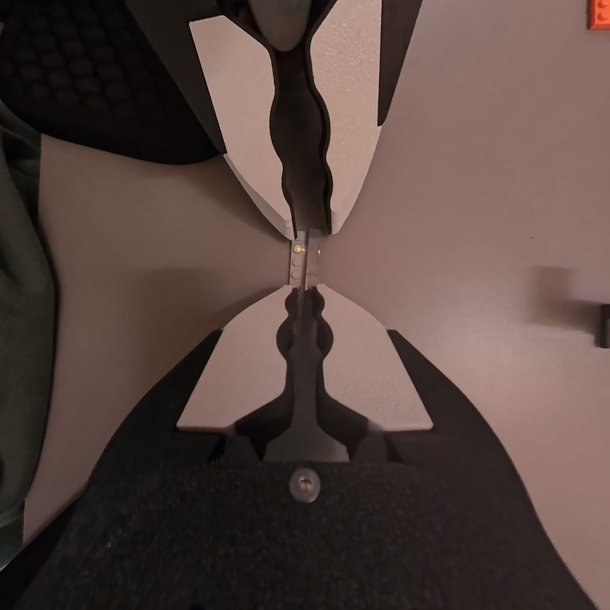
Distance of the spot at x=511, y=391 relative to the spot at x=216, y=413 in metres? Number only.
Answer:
0.160
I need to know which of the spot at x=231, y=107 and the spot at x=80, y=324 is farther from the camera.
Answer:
spot at x=80, y=324
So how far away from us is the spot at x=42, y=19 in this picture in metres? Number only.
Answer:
0.170
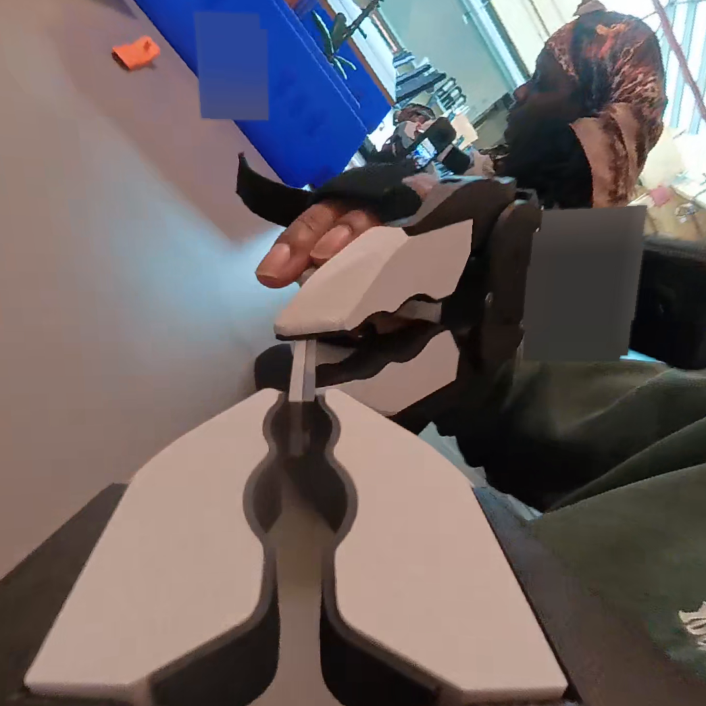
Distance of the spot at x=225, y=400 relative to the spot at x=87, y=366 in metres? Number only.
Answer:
0.084
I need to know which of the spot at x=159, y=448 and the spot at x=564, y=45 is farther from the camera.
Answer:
spot at x=564, y=45
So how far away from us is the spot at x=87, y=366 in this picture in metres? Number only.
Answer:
0.222
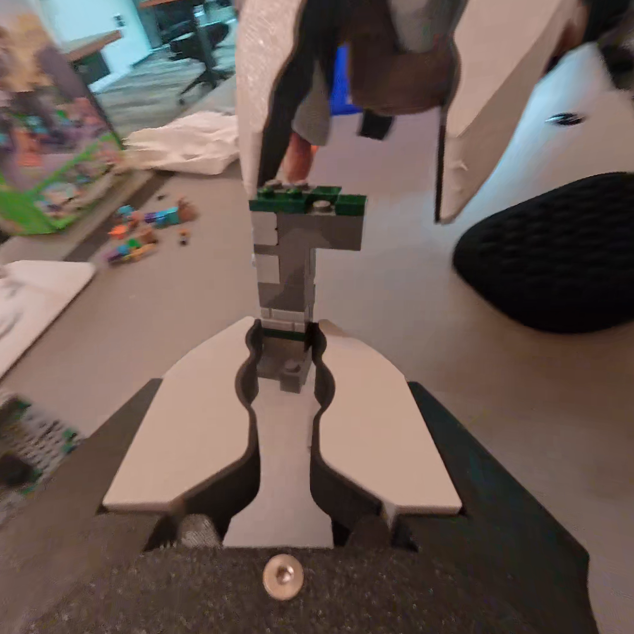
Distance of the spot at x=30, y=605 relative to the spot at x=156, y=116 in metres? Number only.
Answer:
4.141
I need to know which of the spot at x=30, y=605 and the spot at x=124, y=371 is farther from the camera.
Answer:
spot at x=124, y=371
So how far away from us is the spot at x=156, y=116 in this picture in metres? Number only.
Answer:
3.331
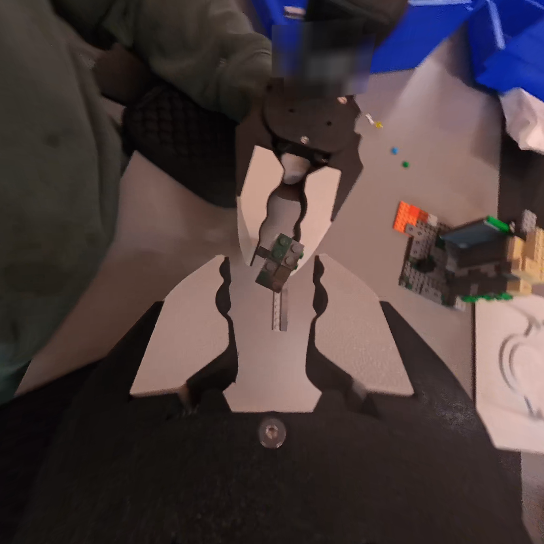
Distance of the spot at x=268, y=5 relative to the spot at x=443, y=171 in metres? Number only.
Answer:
0.354
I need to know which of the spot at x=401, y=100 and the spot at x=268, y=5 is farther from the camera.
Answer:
spot at x=401, y=100
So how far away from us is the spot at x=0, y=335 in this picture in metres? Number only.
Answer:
0.180
